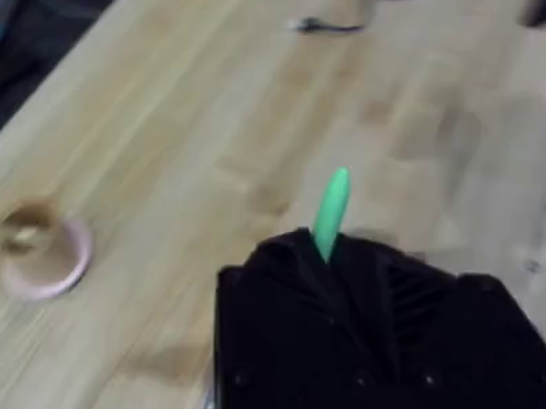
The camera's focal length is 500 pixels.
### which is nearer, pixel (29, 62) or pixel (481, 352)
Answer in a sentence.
Pixel (481, 352) is the nearer one.

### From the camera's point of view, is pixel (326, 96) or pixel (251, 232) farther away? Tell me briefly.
Probably pixel (326, 96).

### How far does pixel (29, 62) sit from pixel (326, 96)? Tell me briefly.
Close to 131 centimetres.

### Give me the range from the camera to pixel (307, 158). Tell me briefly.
About 52 centimetres.

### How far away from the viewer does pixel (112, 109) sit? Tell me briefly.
Roughly 53 centimetres from the viewpoint.

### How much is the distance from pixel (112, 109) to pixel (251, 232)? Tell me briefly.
Best guess: 21 centimetres.

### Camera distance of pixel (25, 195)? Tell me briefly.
Depth: 48 centimetres.

